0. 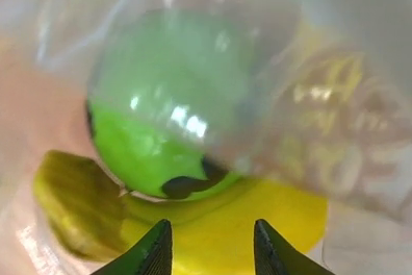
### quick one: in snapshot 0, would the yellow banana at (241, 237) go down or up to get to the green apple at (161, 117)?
Up.

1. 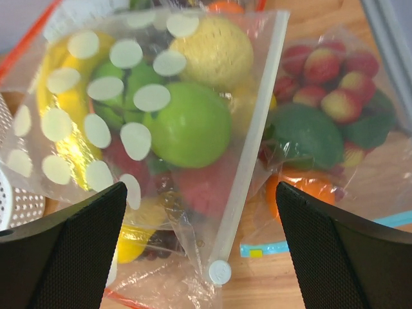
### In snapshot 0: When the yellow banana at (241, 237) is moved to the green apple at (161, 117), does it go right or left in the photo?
Left.

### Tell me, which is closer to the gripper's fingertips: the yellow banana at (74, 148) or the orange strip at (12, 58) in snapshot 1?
The yellow banana.

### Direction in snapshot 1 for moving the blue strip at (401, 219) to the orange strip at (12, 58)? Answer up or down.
Up.

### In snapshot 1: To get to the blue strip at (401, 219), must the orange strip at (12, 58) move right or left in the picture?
Right.

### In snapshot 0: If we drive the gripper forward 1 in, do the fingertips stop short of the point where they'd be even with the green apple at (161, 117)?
Yes.

